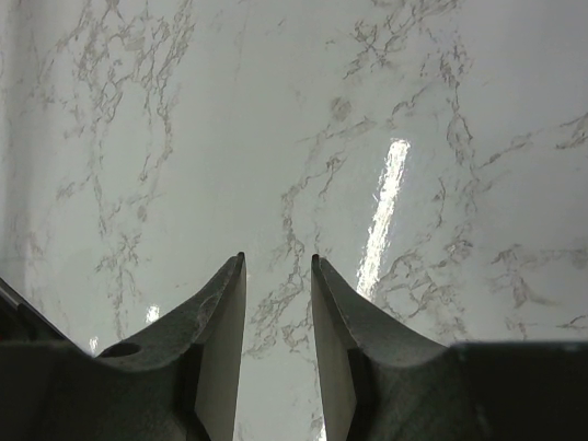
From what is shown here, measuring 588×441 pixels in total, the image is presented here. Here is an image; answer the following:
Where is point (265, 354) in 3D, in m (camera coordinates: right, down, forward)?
(-0.019, 0.089, 0.287)

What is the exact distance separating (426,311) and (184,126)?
0.206 metres

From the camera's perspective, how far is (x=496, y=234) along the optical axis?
0.199 metres

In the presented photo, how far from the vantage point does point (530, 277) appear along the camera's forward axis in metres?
0.194

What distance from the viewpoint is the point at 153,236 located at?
341 mm

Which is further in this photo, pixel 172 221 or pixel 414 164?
pixel 172 221

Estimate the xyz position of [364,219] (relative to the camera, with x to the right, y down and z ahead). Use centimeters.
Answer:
(3.8, -0.1, 23.6)

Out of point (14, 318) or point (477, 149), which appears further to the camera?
point (14, 318)

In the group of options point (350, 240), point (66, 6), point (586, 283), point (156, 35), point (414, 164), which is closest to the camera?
point (586, 283)

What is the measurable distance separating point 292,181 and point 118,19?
21.5 centimetres

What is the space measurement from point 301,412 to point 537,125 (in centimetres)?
21.2

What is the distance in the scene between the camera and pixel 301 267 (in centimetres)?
26.3

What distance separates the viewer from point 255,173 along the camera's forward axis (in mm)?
276

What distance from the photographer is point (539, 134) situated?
18.5cm

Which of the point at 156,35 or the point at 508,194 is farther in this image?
the point at 156,35

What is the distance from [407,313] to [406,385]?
0.627 feet

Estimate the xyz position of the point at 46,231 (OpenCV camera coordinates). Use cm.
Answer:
(-26.1, 1.2, 44.3)

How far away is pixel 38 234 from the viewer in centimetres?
45.3

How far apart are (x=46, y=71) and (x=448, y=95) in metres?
0.390

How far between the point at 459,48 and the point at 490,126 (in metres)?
0.040

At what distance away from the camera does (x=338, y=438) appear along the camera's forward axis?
0.087 metres

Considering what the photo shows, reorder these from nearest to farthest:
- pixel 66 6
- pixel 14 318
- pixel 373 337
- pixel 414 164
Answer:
1. pixel 373 337
2. pixel 414 164
3. pixel 66 6
4. pixel 14 318

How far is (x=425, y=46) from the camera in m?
0.208
